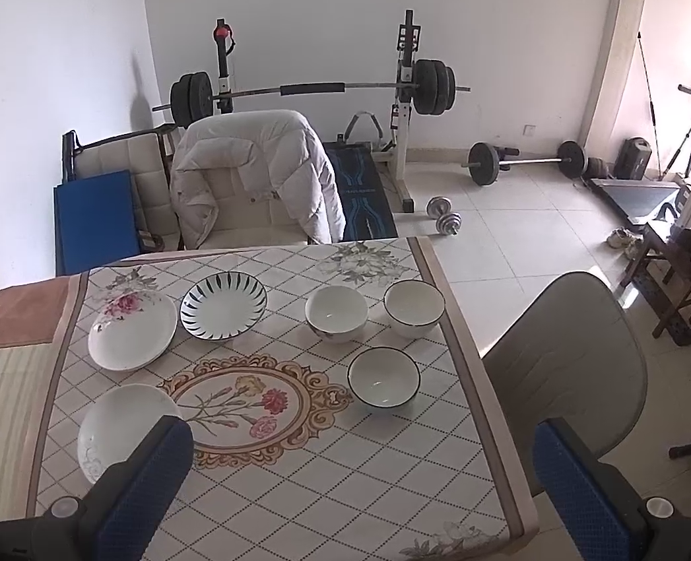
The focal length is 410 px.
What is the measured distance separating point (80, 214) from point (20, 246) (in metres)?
0.270

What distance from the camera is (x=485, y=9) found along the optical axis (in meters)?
1.833

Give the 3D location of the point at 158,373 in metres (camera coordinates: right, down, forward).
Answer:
(-0.334, 0.161, 0.665)

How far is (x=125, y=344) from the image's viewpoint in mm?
713

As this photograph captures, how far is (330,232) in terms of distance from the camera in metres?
1.552

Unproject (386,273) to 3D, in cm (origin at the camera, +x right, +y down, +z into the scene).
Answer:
(8.2, -1.4, 82.7)

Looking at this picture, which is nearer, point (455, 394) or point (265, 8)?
point (455, 394)

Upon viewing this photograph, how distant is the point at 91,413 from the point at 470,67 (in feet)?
7.927

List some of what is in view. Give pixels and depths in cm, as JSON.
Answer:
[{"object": "barbell rack", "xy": [312, 88], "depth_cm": 185.8}, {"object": "pink-flower plate", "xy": [132, 329], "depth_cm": 73.9}, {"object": "grey chair", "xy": [569, 377], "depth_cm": 65.3}, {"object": "white plate", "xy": [117, 436], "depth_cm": 57.2}]

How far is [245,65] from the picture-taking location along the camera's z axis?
202.0cm

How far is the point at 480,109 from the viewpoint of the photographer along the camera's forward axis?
2.294 meters

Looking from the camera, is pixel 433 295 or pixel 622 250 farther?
pixel 622 250

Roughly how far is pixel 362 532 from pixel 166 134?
1457 millimetres

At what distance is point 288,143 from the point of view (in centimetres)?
122.9

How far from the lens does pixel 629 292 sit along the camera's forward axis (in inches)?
66.20

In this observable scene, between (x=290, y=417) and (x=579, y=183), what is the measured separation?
8.450 ft

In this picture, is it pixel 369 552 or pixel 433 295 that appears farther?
pixel 433 295

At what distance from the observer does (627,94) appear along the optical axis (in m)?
2.052
